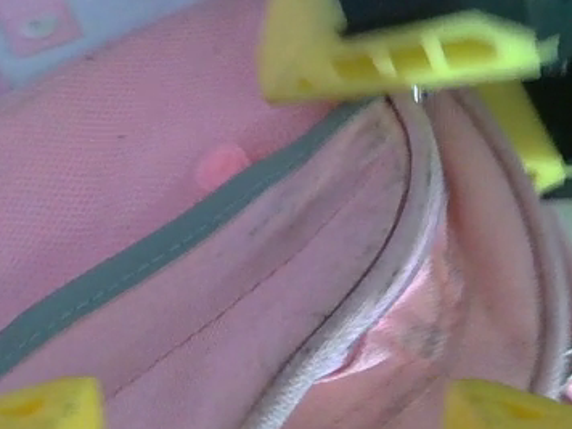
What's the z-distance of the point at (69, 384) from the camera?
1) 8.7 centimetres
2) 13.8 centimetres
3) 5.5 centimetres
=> 1
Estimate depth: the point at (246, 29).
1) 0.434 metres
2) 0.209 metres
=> 2
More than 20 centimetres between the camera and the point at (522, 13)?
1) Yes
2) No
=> 2
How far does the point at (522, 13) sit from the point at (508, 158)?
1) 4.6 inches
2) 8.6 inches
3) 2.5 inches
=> 3
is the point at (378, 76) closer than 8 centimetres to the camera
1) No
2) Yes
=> 1
